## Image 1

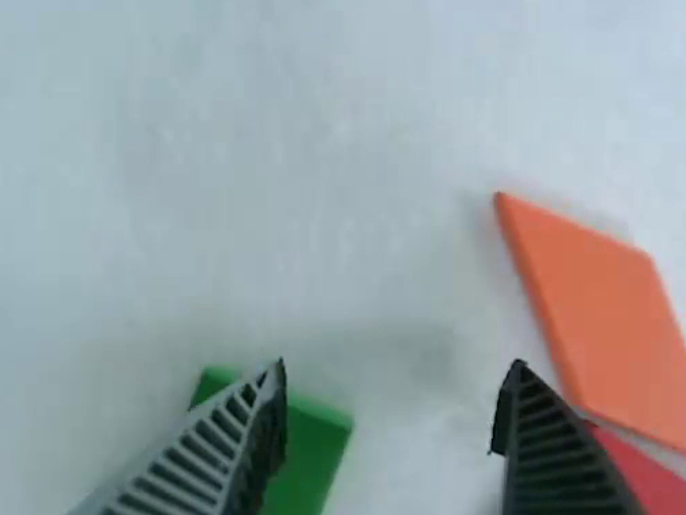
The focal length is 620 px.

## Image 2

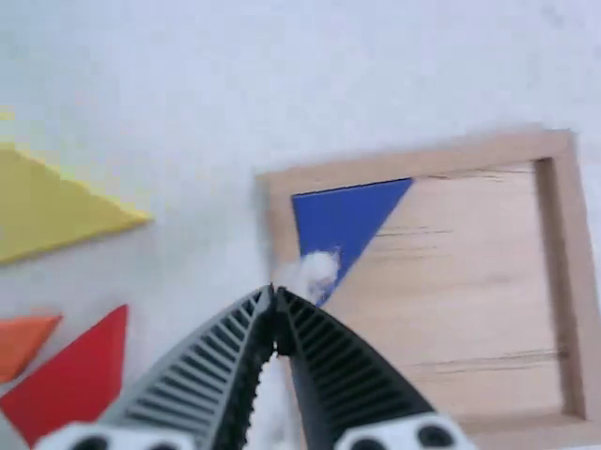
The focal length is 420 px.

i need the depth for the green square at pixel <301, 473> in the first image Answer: 13.3 cm
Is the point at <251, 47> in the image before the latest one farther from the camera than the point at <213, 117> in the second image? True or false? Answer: false
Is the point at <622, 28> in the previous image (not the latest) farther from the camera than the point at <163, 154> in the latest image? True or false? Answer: false
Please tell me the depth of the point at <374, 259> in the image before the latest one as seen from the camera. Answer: 14.2 cm
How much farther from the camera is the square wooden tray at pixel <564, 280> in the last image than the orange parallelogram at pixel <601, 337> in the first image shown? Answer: 3.9 cm
